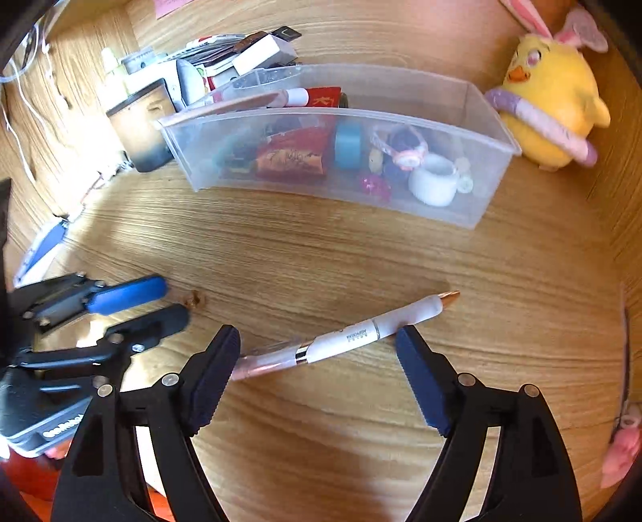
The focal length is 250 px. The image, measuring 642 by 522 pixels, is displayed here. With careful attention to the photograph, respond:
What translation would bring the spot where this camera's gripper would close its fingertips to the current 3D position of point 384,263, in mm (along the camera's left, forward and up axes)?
(-40, 17, 38)

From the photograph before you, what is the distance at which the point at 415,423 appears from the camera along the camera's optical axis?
3.68 inches

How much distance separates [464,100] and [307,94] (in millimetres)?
165

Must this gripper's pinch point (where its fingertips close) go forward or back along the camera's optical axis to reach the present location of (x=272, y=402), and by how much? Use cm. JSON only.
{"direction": "back", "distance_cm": 2.1}

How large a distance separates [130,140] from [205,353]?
0.30 metres

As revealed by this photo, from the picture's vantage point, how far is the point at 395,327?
117 mm

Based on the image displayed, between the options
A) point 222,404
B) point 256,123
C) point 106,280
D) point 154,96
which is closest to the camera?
point 222,404

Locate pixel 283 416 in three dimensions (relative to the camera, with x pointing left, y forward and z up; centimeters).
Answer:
(1.6, 10.4, -7.3)

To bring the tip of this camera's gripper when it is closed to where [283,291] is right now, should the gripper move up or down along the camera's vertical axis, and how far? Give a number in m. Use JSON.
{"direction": "up", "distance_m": 0.022}

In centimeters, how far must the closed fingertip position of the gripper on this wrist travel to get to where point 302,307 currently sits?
1.8

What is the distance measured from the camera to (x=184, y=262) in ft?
0.55

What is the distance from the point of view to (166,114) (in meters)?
0.20

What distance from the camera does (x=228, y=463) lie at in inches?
3.54

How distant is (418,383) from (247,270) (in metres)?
0.12

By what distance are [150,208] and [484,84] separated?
1.554ft

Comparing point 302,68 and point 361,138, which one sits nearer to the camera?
point 361,138

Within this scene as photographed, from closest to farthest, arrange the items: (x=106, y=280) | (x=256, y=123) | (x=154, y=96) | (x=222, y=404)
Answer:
(x=222, y=404)
(x=256, y=123)
(x=106, y=280)
(x=154, y=96)

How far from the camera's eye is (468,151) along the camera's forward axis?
105 millimetres

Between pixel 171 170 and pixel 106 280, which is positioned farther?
pixel 171 170

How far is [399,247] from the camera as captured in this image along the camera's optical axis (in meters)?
0.15

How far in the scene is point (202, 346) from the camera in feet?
0.42

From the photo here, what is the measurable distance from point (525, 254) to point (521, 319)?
5.5cm

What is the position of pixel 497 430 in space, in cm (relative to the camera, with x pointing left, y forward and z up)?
(-9.3, 8.0, -8.4)

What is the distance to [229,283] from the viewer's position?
151mm

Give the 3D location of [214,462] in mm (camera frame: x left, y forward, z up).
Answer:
(53, 90, -101)

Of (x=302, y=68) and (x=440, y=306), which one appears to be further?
(x=302, y=68)

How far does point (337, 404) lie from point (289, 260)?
0.294 ft
